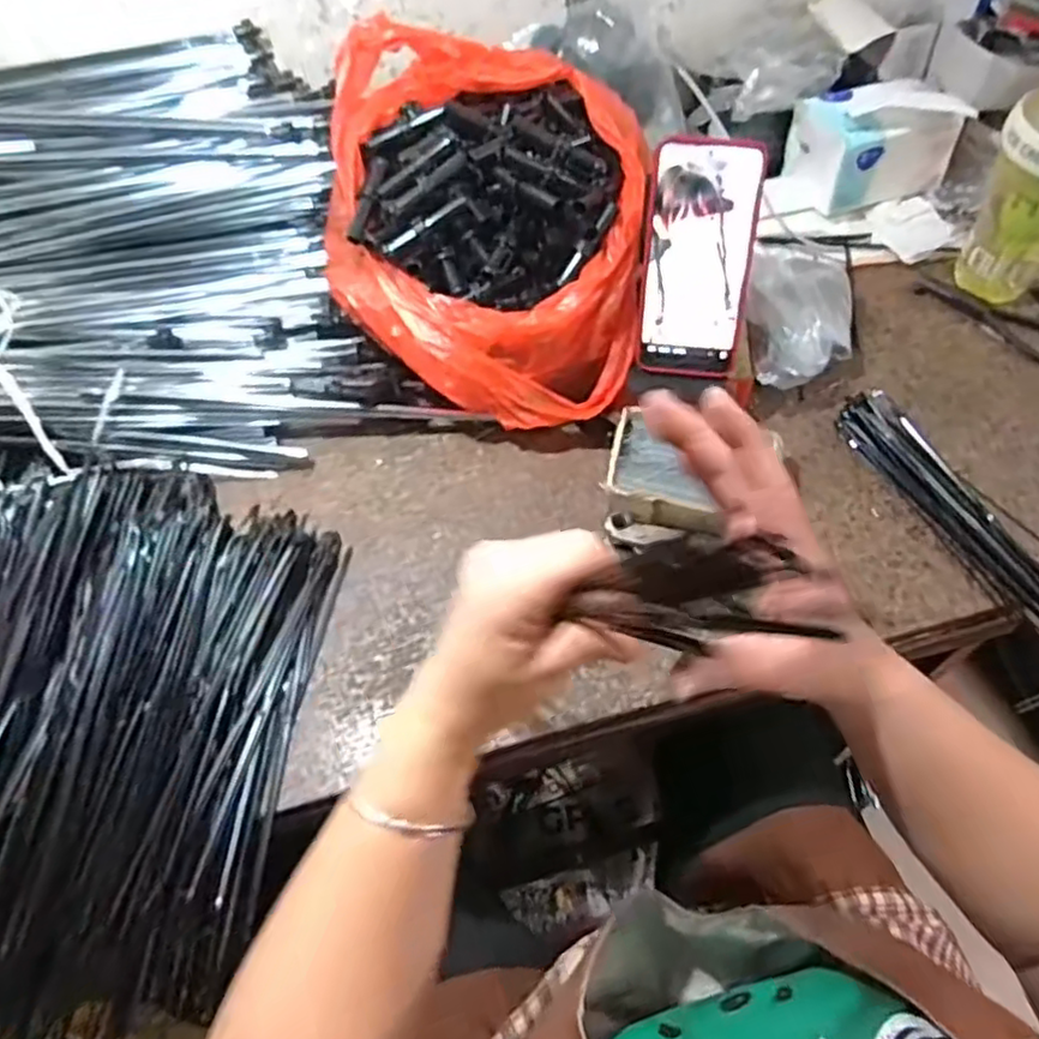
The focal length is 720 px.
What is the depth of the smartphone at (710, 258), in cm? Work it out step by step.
Edges: (713, 138), (689, 378)
Physical size across the line of sight ≈ 17.8 cm
Size in pixels = √((713 - 689)² + (378 - 138)²) = 241 px
Depth = focal length × physical size / size in pixels = 720 × 17.8 / 241 = 53.2 cm
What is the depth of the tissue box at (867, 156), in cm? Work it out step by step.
Edges: (783, 159), (975, 116)
Physical size across the line of sight ≈ 19.9 cm
Size in pixels = √((975 - 783)² + (159 - 116)²) = 197 px
Depth = focal length × physical size / size in pixels = 720 × 19.9 / 197 = 72.7 cm
